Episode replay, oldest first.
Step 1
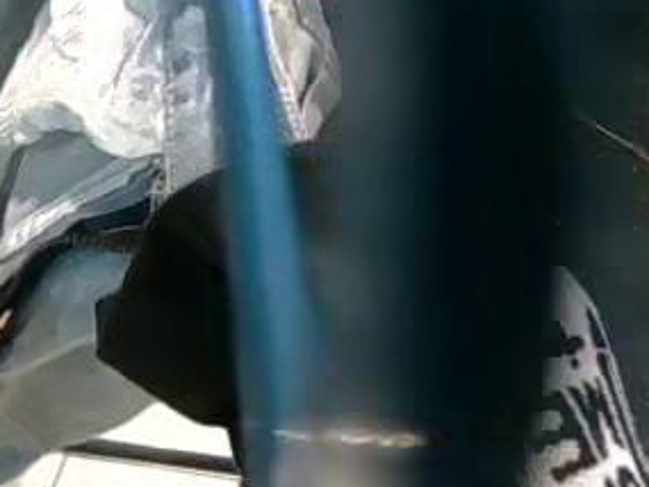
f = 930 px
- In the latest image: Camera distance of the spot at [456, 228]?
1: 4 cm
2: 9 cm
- 2
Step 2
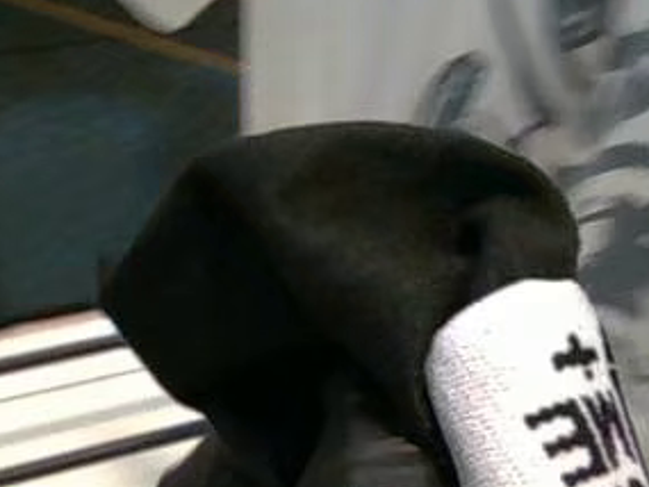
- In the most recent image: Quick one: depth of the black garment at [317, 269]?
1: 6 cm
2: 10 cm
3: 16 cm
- 2
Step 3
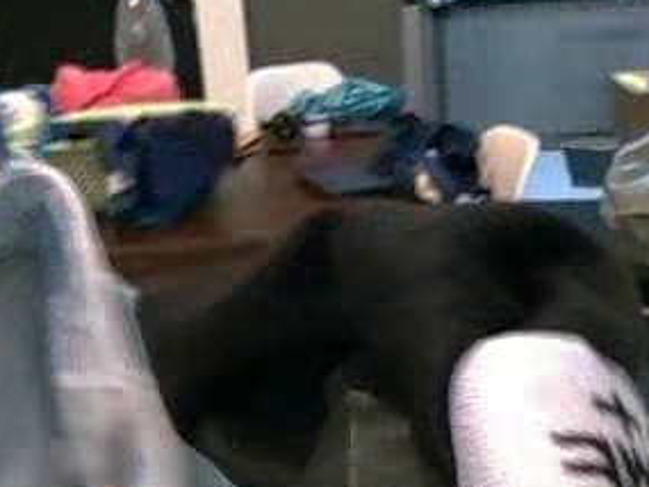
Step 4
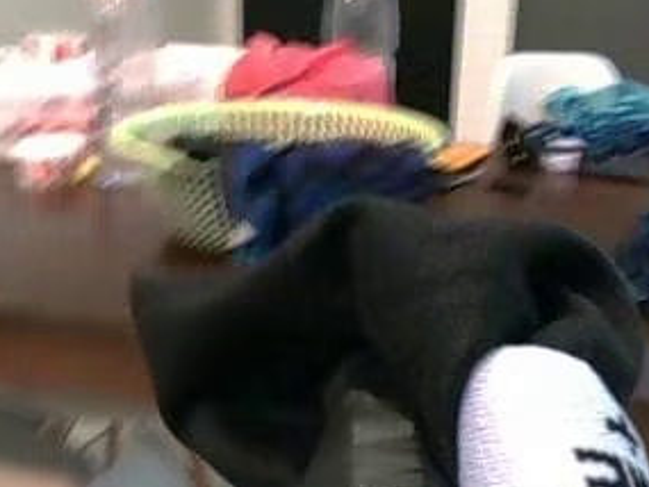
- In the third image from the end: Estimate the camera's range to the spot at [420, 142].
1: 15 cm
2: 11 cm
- 2
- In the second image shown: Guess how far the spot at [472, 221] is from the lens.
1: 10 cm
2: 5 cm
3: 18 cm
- 1
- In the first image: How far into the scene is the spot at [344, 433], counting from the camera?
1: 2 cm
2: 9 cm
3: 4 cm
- 2
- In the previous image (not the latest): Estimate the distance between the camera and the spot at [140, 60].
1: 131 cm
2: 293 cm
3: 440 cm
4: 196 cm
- 1
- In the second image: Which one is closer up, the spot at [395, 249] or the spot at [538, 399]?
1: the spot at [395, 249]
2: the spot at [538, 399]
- 2
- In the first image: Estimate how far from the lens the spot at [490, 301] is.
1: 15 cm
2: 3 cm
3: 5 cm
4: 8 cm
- 4
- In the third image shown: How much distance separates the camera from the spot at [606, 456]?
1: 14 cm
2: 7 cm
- 2
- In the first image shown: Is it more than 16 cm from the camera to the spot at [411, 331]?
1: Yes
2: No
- 2
